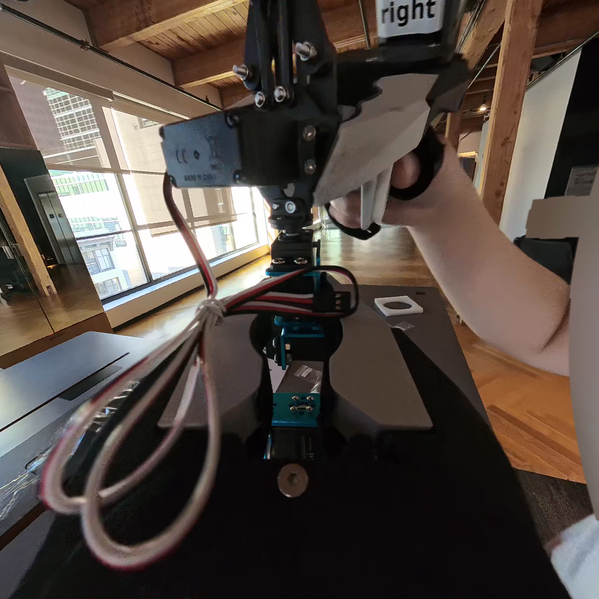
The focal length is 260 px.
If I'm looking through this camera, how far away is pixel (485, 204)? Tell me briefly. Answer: Roughly 2.33 metres.
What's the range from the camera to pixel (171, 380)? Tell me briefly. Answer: Roughly 0.08 metres from the viewpoint.
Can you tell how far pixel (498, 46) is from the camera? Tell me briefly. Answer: 3.36 metres.
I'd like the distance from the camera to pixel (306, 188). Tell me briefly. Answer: Somewhere near 0.10 metres.
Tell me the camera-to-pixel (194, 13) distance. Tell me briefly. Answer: It's roughly 2.50 metres from the lens.
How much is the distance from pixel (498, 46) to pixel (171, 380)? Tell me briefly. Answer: Just about 5.36 metres.
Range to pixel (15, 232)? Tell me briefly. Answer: Close to 2.12 metres.
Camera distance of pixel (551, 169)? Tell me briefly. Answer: About 3.87 metres.
